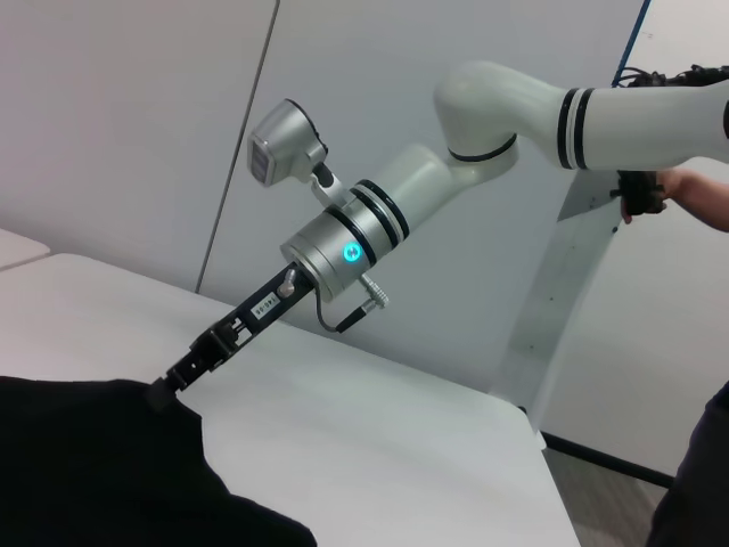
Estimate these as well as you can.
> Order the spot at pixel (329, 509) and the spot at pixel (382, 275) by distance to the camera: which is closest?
the spot at pixel (329, 509)
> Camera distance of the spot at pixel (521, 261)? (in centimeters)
81.8 centimetres
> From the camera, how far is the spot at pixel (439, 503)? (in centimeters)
53.3 centimetres
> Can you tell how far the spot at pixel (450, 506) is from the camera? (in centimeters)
53.4 centimetres
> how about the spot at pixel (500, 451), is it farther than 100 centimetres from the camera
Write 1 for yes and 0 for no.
0
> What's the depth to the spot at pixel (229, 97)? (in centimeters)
79.8 centimetres
